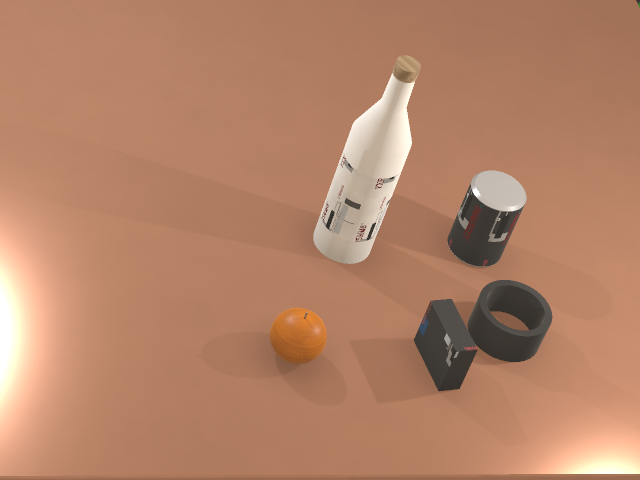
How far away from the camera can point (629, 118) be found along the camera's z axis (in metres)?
2.88

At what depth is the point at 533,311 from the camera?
98.21 inches

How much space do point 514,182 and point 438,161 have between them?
19.1 centimetres

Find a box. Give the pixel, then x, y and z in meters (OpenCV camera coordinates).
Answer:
[445,344], at (0.150, 0.125, 2.366)

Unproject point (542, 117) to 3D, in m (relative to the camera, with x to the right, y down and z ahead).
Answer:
(0.318, -0.175, 2.831)

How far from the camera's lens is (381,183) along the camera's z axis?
2416 millimetres

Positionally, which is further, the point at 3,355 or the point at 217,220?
the point at 217,220

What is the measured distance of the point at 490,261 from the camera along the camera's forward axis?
256.2 cm

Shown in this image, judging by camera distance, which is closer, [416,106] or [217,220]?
[217,220]

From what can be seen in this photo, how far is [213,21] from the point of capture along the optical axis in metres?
2.79

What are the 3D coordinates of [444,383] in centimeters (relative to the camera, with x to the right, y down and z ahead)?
(15.0, 17.2, 238.2)

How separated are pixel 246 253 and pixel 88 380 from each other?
0.31 m

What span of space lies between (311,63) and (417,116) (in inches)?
6.59

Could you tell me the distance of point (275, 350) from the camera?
92.11 inches

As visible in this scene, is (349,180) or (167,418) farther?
(349,180)

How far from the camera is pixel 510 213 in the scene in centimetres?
250.2

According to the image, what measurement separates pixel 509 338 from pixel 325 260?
25.5 cm

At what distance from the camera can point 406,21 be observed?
2911mm
